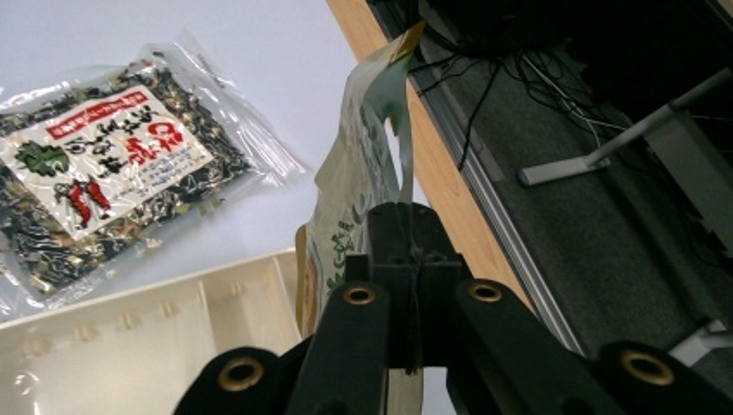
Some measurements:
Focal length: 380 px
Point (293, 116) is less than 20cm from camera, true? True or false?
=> False
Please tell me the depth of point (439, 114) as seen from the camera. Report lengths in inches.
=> 57.0in
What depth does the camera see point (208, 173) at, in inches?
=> 12.7in
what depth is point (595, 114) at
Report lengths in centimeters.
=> 177.3cm
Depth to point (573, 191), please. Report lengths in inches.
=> 59.3in
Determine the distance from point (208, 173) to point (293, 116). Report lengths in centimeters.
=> 11.4cm
